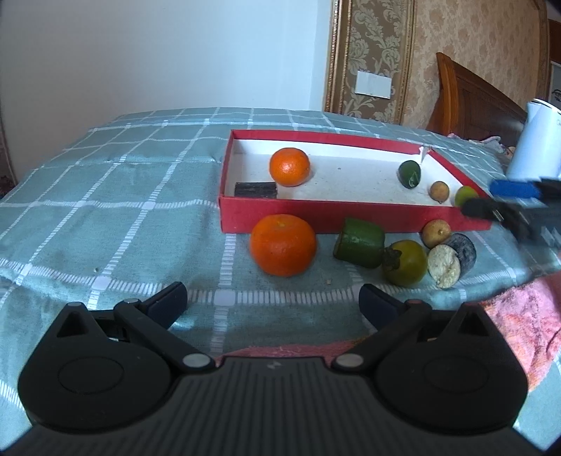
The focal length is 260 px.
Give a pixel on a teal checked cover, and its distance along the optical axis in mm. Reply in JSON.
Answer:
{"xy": [105, 196], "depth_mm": 242}

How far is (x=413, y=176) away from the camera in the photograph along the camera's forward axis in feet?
0.952

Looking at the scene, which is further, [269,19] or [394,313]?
[269,19]

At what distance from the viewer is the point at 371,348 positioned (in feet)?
0.213

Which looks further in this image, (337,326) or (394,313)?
(337,326)

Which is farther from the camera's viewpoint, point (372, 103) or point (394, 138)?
point (372, 103)

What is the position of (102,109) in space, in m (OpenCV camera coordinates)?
(-0.567, -0.374, 0.675)

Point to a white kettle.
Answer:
(536, 140)

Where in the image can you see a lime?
(464, 195)

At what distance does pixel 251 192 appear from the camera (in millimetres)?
196

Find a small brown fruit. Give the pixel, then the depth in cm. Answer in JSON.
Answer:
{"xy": [439, 191], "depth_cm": 27.1}

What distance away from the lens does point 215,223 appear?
0.705 feet

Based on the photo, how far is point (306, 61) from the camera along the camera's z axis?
2.623ft

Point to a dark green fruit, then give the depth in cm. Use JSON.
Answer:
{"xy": [410, 174], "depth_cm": 29.0}

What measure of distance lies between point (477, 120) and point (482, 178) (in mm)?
1052

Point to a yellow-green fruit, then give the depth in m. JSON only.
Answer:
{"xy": [406, 262], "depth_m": 0.154}

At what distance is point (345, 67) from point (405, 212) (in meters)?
0.778

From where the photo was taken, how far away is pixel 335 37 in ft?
2.247

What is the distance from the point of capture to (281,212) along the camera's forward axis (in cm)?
19.3

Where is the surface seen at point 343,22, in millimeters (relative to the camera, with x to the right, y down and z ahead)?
(236, -664, 660)

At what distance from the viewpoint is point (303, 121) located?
1.765 feet

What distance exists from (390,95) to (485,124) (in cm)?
79.2

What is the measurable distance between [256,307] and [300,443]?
0.383 feet
